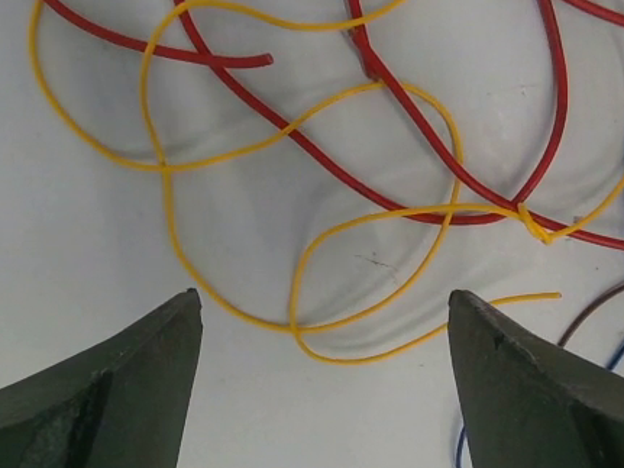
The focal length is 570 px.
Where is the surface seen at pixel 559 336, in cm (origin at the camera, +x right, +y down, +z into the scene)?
(8.9, 3.7, 20.0)

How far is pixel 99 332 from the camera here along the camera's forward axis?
19.9cm

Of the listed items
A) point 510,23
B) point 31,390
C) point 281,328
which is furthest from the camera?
point 281,328

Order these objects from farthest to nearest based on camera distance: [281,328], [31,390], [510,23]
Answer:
[281,328] > [510,23] > [31,390]

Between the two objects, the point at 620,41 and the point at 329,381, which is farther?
the point at 329,381

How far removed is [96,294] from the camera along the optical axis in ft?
0.641

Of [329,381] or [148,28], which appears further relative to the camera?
[329,381]

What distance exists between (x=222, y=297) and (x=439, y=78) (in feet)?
0.334

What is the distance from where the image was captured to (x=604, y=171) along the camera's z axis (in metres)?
0.185

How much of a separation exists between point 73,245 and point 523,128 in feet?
0.503

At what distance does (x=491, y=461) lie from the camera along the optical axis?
0.112 metres

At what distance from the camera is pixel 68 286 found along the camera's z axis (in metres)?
0.194

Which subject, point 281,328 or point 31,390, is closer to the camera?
point 31,390

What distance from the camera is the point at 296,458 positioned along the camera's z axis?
0.213 meters

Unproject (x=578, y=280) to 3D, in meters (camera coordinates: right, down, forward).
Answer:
(0.093, 0.016, 0.195)

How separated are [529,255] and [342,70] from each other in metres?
0.089

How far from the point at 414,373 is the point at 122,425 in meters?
0.130

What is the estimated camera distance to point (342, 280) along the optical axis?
7.65 inches

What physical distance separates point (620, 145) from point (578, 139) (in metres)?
0.015

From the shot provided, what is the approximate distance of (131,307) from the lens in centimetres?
19.7

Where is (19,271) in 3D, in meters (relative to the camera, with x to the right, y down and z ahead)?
(-0.099, 0.013, 0.193)

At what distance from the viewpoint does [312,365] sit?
20.3 cm

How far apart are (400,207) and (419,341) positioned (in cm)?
4.9
